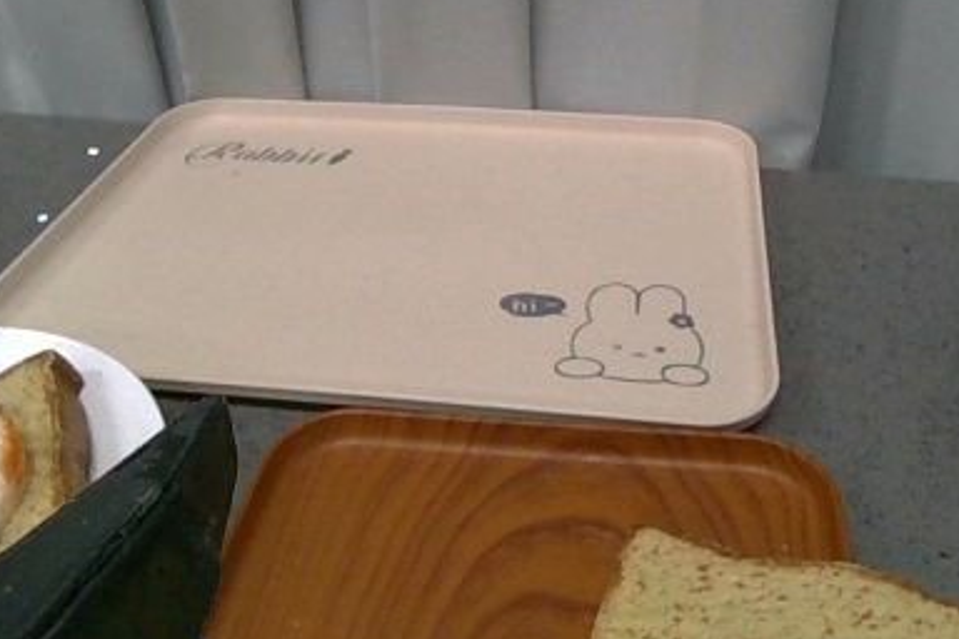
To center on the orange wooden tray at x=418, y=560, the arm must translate left.
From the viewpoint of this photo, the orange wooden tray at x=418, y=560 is 36 cm away.
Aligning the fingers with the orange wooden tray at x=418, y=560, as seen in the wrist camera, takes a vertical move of 22 cm down.
